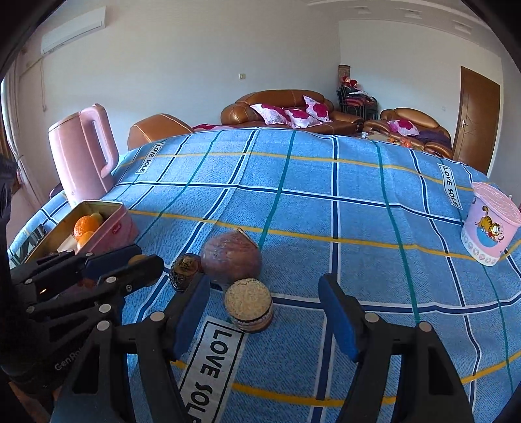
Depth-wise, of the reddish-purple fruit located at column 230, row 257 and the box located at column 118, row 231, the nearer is the reddish-purple fruit.
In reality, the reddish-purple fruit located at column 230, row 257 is 4.7 centimetres wide.
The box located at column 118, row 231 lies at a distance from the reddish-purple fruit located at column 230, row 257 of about 16.4 centimetres.
